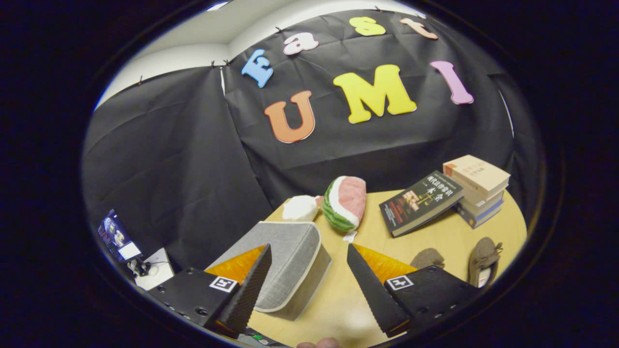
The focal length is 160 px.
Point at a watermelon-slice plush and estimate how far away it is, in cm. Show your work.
Position in the image: (345, 196)
Edge pixels: (323, 200), (364, 206)
Apparent span = √((364 - 323)² + (206 - 200)²) = 41 px
Actual span ≈ 14.5 cm
Distance = focal length · actual span / apparent span = 160 · 14.5 / 41 = 56.6 cm
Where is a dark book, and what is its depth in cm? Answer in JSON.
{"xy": [409, 209], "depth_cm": 41.6}
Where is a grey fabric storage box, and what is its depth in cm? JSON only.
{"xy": [302, 259], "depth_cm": 28.4}
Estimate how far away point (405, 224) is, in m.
0.377
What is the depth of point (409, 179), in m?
0.693
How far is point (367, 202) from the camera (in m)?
0.650
